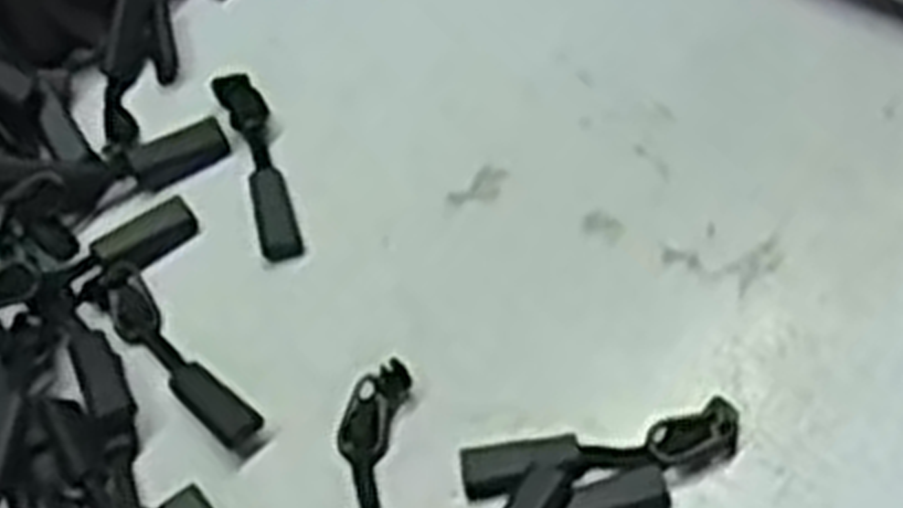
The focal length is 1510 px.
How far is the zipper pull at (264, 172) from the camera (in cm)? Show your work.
Edges: (232, 74), (289, 262)
Physical span ≈ 4.6 cm
Span in pixels = √((289 − 232)² + (262 − 74)²) = 196 px
Distance from the camera = focal length × physical span ÷ span in pixels = 1510 × 4.6 ÷ 196 = 35.4 cm
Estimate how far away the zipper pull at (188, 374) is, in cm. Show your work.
Edges: (107, 281), (255, 451)
Physical span ≈ 4.7 cm
Span in pixels = √((255 − 107)² + (451 − 281)²) = 225 px
Distance from the camera = focal length × physical span ÷ span in pixels = 1510 × 4.7 ÷ 225 = 31.5 cm
